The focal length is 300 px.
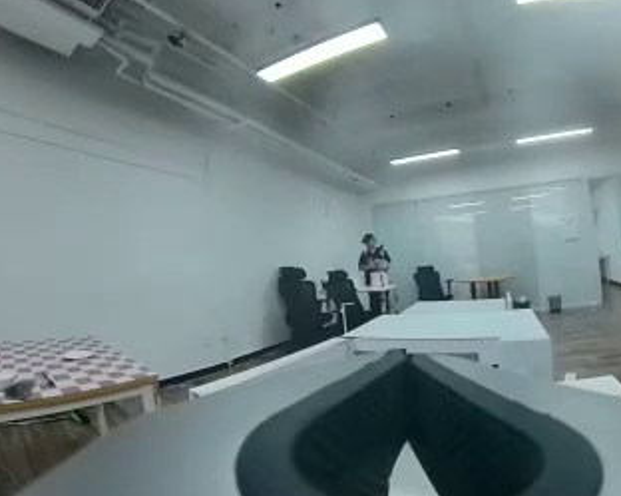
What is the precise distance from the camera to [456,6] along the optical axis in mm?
2356

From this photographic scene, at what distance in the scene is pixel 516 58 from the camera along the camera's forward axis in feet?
9.75

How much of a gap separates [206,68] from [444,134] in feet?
14.86

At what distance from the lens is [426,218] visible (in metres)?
5.84

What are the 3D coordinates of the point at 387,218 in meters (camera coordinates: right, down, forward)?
(1.640, -0.641, 6.375)

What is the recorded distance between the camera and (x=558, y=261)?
4.36 metres

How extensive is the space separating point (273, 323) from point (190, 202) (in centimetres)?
206.4

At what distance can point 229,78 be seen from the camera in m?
3.74

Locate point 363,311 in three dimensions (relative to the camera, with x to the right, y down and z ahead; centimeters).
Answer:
(70.7, 90.1, 417.3)

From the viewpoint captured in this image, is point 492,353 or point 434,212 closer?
point 492,353

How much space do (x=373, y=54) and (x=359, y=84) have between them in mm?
784

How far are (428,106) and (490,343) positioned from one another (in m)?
5.25

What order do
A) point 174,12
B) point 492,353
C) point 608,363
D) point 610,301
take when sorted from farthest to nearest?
point 610,301
point 174,12
point 608,363
point 492,353

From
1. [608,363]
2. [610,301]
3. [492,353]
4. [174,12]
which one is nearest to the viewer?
[492,353]

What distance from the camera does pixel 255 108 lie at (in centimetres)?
419.3

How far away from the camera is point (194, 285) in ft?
11.79

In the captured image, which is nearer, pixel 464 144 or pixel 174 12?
pixel 174 12

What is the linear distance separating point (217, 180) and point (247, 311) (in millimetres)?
1748

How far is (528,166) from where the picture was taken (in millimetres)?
4597

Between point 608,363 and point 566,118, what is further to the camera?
point 566,118

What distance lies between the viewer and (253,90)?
13.512ft

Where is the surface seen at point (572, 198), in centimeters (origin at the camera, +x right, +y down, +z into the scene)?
(480.8, -84.1, 414.0)

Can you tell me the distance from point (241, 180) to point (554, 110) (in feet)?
18.80
